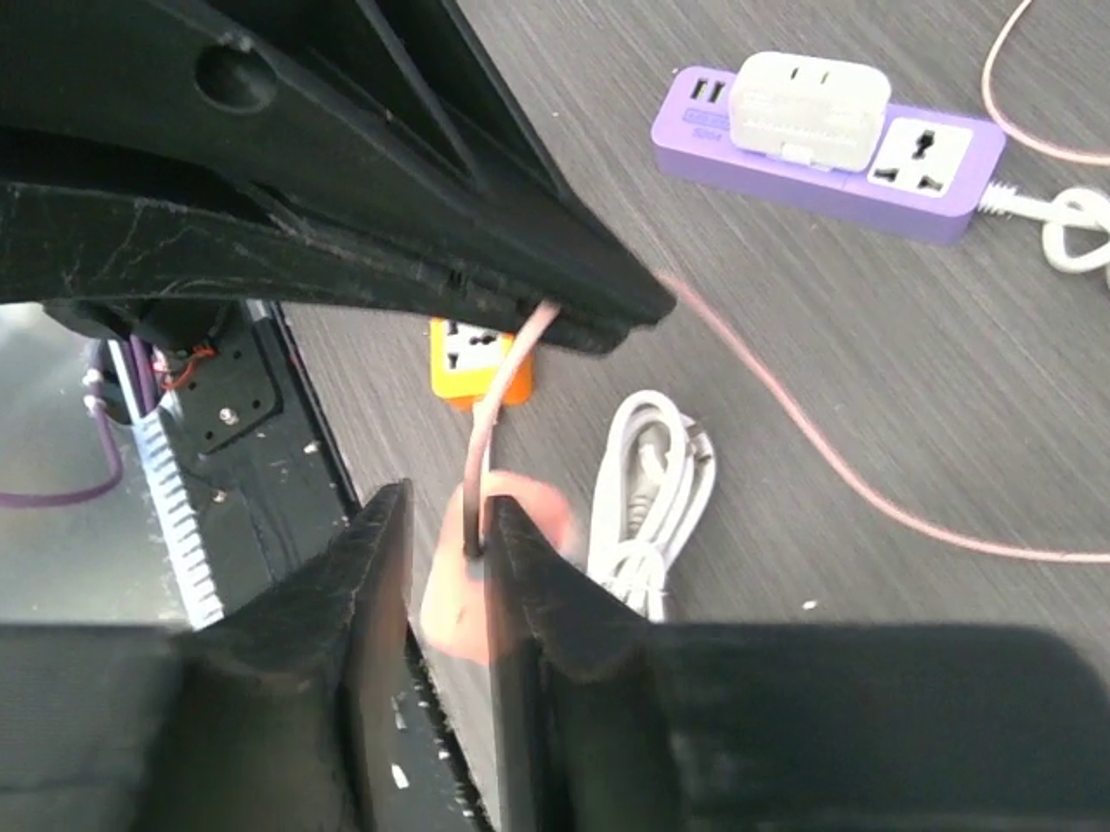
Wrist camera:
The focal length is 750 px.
**Question:** Trimming one side off the image so that the purple power strip stays in, which side goes, the right or left?
A. right B. left
**Answer:** B

**Question:** Which way should the white travel adapter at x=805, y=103 be pushed to move it toward the middle of the photo, right or left?
A. right B. left
**Answer:** B

